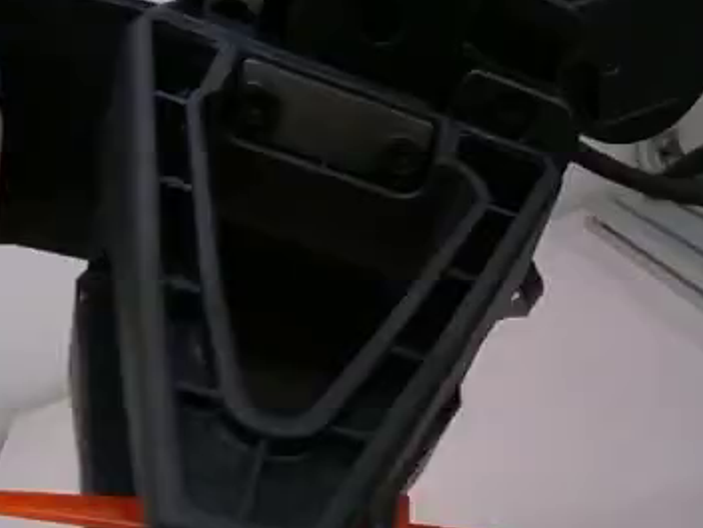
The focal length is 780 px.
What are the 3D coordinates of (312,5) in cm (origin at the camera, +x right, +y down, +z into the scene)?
(-0.6, -4.1, 13.1)

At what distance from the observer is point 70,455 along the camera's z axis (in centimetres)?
76.8

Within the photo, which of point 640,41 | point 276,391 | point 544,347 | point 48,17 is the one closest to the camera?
point 276,391

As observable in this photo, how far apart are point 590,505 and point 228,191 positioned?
17.54 inches

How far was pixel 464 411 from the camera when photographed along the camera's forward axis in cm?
63.0

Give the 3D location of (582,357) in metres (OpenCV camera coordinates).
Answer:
(0.195, 0.078, 0.646)

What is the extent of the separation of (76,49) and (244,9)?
3.1 cm

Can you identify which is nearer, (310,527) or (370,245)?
(310,527)

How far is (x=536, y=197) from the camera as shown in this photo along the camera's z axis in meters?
0.119

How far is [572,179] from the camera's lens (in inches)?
34.90

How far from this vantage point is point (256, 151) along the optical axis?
119 millimetres

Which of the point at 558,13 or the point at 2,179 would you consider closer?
the point at 558,13

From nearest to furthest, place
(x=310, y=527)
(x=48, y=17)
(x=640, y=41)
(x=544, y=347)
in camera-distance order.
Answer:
(x=310, y=527) < (x=48, y=17) < (x=640, y=41) < (x=544, y=347)

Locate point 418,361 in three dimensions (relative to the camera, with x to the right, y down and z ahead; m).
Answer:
(0.008, 0.012, 0.096)

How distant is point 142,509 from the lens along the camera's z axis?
0.237 ft

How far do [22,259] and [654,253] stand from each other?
63.8 cm

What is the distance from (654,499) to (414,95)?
43.2cm

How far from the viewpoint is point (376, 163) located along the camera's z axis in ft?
0.400

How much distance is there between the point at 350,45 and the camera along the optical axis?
5.18 inches

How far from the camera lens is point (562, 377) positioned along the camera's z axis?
630 millimetres

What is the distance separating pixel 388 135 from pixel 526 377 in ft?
1.818

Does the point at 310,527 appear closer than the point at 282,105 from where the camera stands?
Yes
